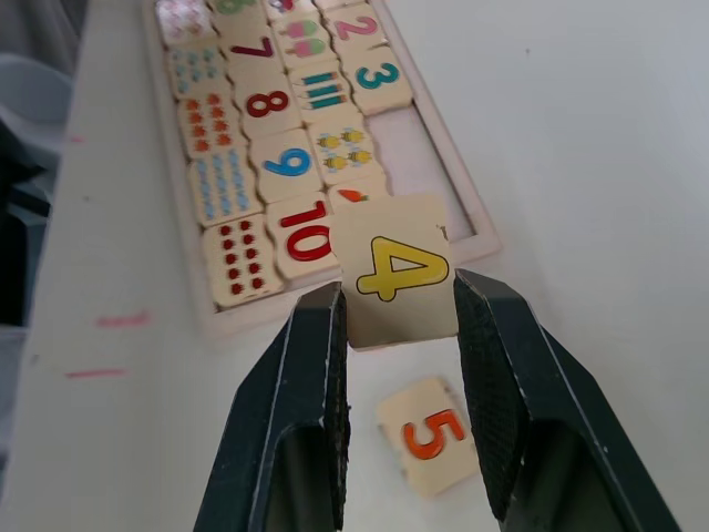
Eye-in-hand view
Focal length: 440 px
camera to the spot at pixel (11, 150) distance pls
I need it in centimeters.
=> 35.9
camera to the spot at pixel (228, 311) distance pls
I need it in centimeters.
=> 17.3
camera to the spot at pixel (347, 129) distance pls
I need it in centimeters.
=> 20.1
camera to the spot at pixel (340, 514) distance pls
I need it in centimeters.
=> 7.3
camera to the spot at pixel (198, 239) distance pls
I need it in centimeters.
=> 18.3
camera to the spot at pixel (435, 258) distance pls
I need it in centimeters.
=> 9.6
